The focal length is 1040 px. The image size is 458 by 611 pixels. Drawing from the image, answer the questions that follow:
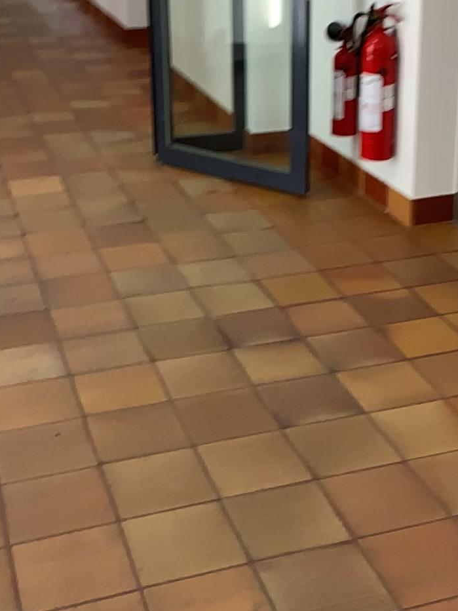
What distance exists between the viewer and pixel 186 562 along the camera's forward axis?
2.43m

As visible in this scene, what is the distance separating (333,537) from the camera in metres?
2.49

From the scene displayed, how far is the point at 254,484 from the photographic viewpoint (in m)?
2.69

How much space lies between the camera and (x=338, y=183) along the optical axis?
4.71 meters

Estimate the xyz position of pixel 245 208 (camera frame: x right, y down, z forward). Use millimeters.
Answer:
(69, -415, 4473)

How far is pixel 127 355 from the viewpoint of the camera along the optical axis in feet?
10.9

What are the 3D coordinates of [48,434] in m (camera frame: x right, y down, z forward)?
(-0.48, 0.34, 2.91)

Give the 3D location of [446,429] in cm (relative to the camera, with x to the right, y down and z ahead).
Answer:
(60, 34, 290)

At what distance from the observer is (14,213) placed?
14.5ft

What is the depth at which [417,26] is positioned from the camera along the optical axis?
4.02 m

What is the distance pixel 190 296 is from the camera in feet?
12.1

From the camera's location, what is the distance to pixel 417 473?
2714 millimetres
